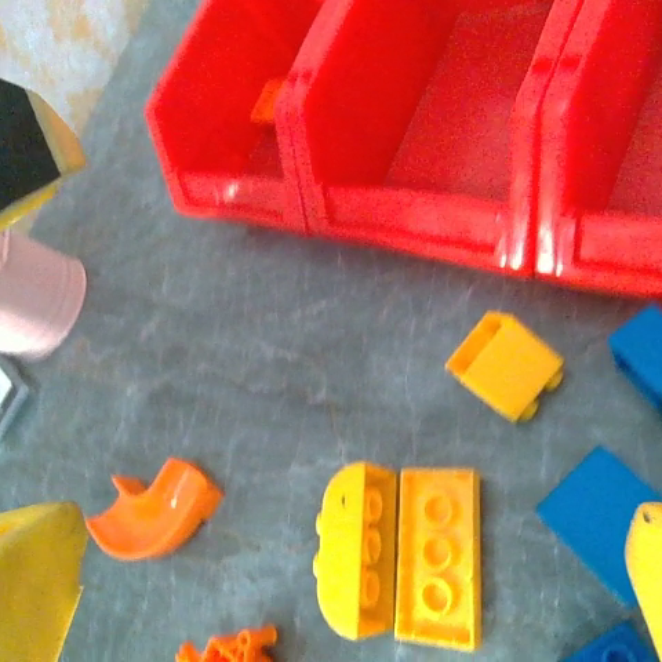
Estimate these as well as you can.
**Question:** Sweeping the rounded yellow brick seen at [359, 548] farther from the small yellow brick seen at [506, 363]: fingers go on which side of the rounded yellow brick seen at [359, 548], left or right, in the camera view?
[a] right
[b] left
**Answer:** [a] right

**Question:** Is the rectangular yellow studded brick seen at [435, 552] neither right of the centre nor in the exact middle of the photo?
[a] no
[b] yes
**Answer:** [a] no

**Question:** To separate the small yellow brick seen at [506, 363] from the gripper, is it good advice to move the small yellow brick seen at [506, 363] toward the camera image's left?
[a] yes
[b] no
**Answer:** [b] no

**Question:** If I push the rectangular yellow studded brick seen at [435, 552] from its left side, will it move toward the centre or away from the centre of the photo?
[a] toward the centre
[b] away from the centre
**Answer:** [b] away from the centre

